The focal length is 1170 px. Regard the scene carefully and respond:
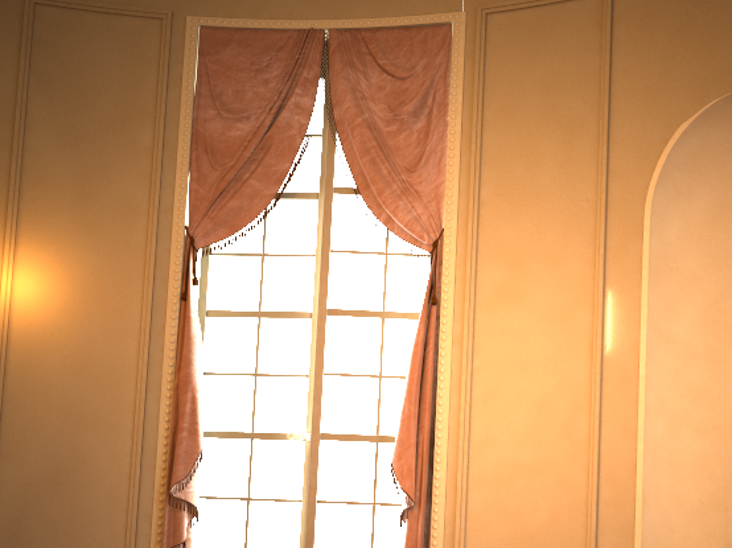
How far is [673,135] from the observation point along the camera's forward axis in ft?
16.8

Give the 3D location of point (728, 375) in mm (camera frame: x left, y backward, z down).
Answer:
(-1614, -5086, 446)

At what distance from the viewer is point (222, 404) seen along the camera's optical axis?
6.04 m

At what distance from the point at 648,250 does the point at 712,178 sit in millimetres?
481

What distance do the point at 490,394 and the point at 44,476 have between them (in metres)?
2.17

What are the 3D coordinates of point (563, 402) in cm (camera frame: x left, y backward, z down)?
(-89, -520, 57)

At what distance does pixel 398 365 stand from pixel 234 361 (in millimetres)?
861

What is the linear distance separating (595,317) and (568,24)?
1419mm

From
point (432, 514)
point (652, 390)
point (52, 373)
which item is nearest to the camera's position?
point (652, 390)

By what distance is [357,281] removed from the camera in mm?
5926

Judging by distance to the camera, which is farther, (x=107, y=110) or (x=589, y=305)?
(x=107, y=110)

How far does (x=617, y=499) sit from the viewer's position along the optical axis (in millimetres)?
4941

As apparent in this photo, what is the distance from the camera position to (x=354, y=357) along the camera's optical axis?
585 cm

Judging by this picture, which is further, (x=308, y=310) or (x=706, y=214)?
(x=308, y=310)

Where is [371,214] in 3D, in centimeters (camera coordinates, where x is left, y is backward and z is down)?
(-3, -587, -29)

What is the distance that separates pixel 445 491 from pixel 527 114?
1.83 meters

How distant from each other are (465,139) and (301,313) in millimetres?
1209

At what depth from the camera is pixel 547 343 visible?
531cm

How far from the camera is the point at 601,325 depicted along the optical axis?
5144mm

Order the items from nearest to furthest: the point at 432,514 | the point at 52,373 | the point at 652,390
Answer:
the point at 652,390
the point at 432,514
the point at 52,373

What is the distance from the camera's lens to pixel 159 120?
6.09 meters

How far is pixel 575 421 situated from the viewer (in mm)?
5145
